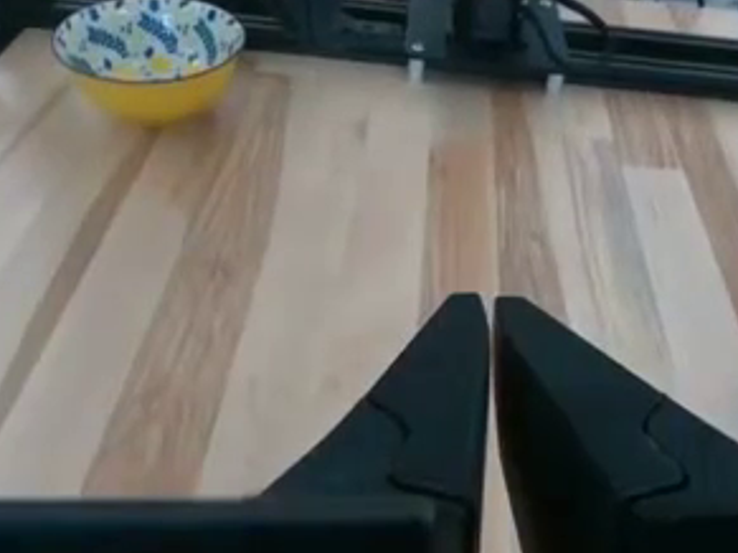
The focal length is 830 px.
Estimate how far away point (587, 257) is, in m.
0.48
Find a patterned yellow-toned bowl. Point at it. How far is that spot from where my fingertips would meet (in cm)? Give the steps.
Where the fingertips would meet: at (491, 329), depth ≈ 10.9 cm
Patterned yellow-toned bowl: at (148, 49), depth ≈ 57.7 cm
Ahead = object depth - fingertip depth = 57.7 - 10.9 = 46.8 cm
Right of the fingertips ≈ -19.4 cm
Down from the fingertips ≈ -11.6 cm
Distance = √(ahead² + right² + down²) = √(46.8² + (-19.4)² + (-11.6)²) = 52.0 cm
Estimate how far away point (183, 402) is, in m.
0.37
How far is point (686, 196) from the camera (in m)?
0.54
